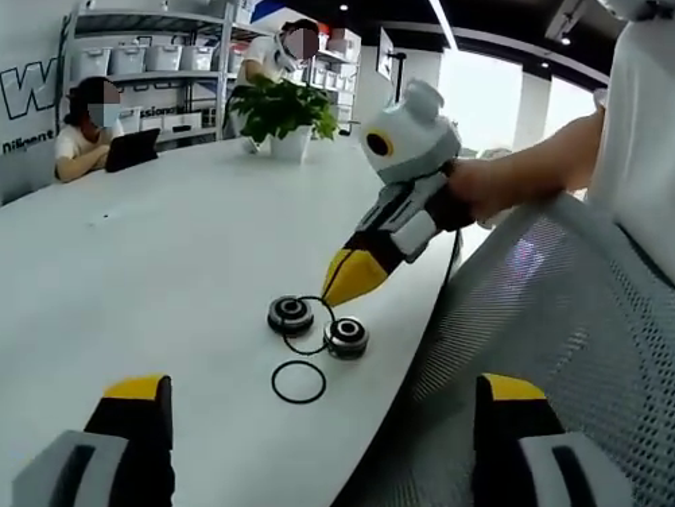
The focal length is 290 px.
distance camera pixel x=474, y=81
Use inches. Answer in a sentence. The range from the camera to pixel x=474, y=81 is 172.2 in.
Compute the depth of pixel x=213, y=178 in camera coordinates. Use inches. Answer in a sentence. The estimated depth of pixel x=213, y=178 from the camera is 27.1 in.
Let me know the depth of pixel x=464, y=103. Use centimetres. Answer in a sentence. Looking through the camera, pixel x=464, y=103 is about 463.9 cm away.
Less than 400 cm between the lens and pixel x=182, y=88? yes
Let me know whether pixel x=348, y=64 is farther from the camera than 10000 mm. no
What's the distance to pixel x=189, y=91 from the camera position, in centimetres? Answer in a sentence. The distance from the camera to pixel x=189, y=91 is 231.5 cm.
